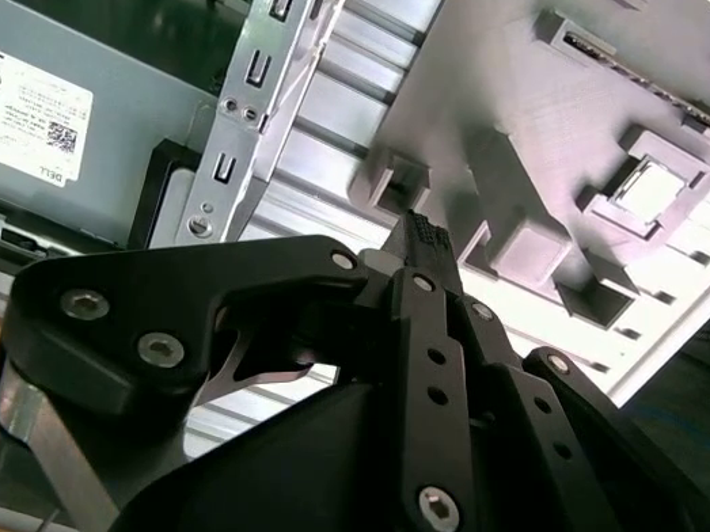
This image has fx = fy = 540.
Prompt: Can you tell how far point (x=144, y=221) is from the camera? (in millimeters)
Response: Roughly 209 mm.

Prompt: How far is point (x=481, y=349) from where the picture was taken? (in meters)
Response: Roughly 0.111 m.

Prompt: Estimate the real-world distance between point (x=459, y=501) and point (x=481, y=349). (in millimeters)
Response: Roughly 49 mm.

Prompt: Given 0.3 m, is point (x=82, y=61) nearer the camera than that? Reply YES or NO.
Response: YES.

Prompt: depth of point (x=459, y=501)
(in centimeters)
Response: Roughly 6.6 cm.

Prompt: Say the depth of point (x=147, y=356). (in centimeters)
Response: Roughly 7.4 cm.

